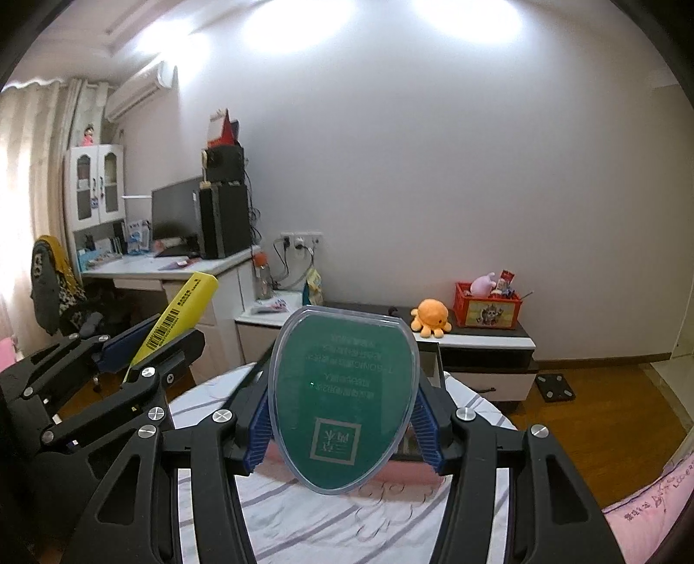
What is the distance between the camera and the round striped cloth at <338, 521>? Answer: 20.1 cm.
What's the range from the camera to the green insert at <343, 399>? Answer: 8.4 cm.
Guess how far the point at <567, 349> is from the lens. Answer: 131.4 cm.
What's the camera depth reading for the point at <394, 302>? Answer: 146.6 cm.
